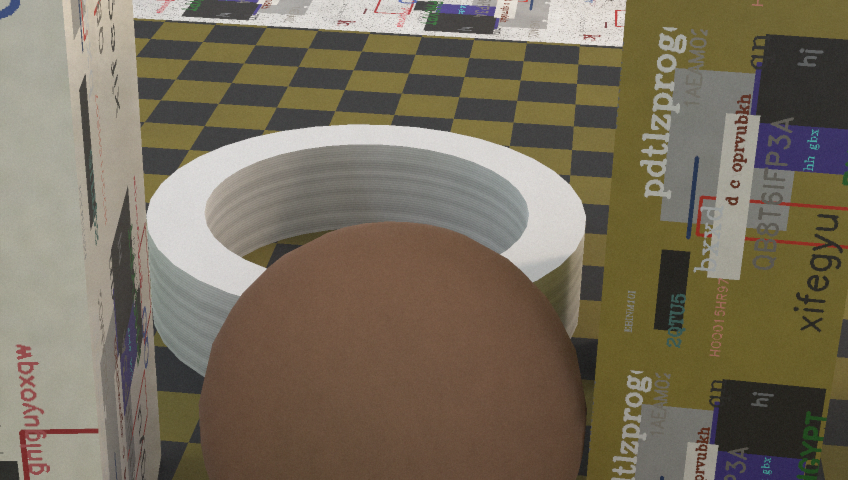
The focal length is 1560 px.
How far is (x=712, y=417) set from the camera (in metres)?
0.256

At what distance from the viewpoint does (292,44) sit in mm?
540

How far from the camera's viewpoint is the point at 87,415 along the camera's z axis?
0.227 metres

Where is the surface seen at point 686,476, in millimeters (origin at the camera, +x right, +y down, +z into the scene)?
(44, 40, 261)

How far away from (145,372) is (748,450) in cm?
11.0

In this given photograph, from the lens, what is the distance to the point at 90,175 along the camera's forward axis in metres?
0.222

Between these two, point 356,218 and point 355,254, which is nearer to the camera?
point 355,254

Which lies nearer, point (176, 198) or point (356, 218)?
point (176, 198)

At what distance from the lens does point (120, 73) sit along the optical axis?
0.256 metres

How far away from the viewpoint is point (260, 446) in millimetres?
245

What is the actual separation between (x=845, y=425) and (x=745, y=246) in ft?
0.350

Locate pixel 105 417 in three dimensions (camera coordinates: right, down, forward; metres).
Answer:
(-0.048, 0.027, 0.236)

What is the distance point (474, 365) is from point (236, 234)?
6.28 inches

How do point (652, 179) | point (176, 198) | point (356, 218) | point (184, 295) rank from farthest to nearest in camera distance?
point (356, 218)
point (176, 198)
point (184, 295)
point (652, 179)

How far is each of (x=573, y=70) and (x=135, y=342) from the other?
0.279 m

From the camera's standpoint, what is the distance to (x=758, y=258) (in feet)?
0.794

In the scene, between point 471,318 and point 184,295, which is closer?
point 471,318

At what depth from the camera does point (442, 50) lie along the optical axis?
1.765ft

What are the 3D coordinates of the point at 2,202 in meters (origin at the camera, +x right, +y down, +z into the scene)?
(-0.057, -0.005, 0.211)

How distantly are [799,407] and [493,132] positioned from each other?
0.232 m

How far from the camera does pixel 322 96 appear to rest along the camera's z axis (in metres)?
0.497

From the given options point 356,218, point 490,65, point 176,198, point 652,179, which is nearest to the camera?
point 652,179
